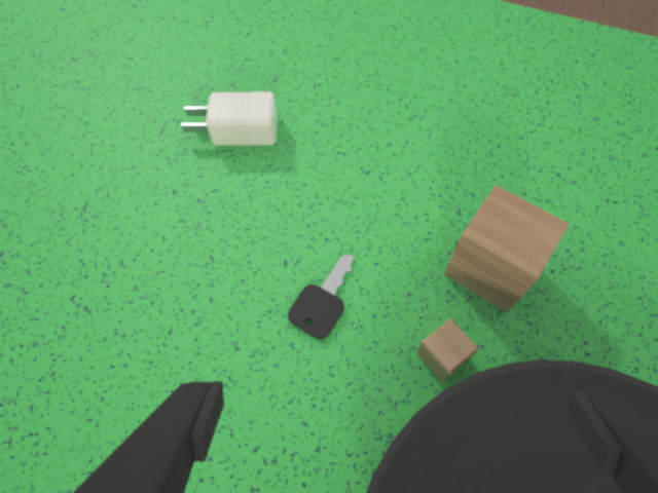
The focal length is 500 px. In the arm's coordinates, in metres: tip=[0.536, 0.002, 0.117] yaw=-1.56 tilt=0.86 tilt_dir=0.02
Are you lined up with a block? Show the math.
Block: pixel (446, 349)
Spot straight below the gripper: (362, 459)
Gap right in the image ≈ 0.036 m
Gap up in the image ≈ 0.045 m
Image right, in the arm's axes = (cos(yaw), sin(yaw)) = (cos(-1.56), sin(-1.56)) = (0.011, -1.000)
Image up, in the arm's axes = (-sin(yaw), cos(yaw)) = (1.000, 0.011)
Move = gap right × image right + gap up × image up = 0.036 × (0.011, -1.000) + 0.045 × (1.000, 0.011) = (0.045, -0.036) m
New position = tip + move = (0.536, 0.002) + (0.045, -0.036) = (0.581, -0.034) m
Distance to move = √(0.045² + (-0.036)²) = 0.058 m
Lined up (within 0.02 m)? 0.058 ≥ 0.02, so no
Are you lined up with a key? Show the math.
Key: pixel (321, 303)
Spot straight below the gripper: (362, 459)
Gap right in the image ≈ -0.020 m
Gap up in the image ≈ 0.070 m
Image right, in the arm's axes = (cos(yaw), sin(yaw)) = (cos(-1.56), sin(-1.56)) = (0.011, -1.000)
Image up, in the arm's axes = (-sin(yaw), cos(yaw)) = (1.000, 0.011)
Move = gap right × image right + gap up × image up = -0.020 × (0.011, -1.000) + 0.070 × (1.000, 0.011) = (0.070, 0.021) m
New position = tip + move = (0.536, 0.002) + (0.070, 0.021) = (0.606, 0.023) m
Distance to move = √(0.070² + 0.021²) = 0.073 m
Lined up (within 0.02 m)? 0.073 ≥ 0.02, so no
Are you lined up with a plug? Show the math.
Plug: pixel (236, 118)
Spot straight below the gripper: (362, 459)
Gap right in the image ≈ -0.071 m
Gap up in the image ≈ 0.172 m
Image right, in the arm's axes = (cos(yaw), sin(yaw)) = (cos(-1.56), sin(-1.56)) = (0.011, -1.000)
Image up, in the arm's axes = (-sin(yaw), cos(yaw)) = (1.000, 0.011)
Move = gap right × image right + gap up × image up = -0.071 × (0.011, -1.000) + 0.172 × (1.000, 0.011) = (0.171, 0.073) m
New position = tip + move = (0.536, 0.002) + (0.171, 0.073) = (0.707, 0.075) m
Distance to move = √(0.171² + 0.073²) = 0.186 m
Lined up (within 0.02 m)? 0.186 ≥ 0.02, so no
